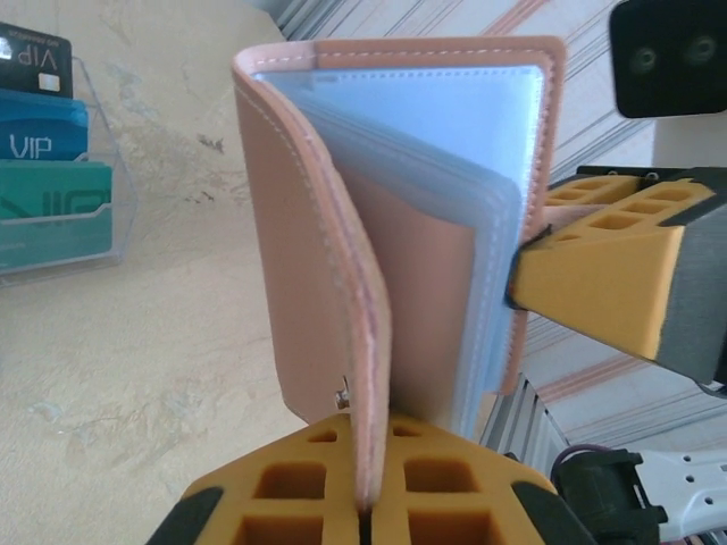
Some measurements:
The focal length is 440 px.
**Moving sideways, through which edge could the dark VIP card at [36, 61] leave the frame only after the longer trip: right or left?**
right

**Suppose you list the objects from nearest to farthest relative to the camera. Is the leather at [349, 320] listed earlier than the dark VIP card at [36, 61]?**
yes

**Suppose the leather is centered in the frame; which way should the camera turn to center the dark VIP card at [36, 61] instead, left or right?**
left

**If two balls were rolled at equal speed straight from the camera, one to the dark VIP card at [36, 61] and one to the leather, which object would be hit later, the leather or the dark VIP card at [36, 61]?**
the dark VIP card

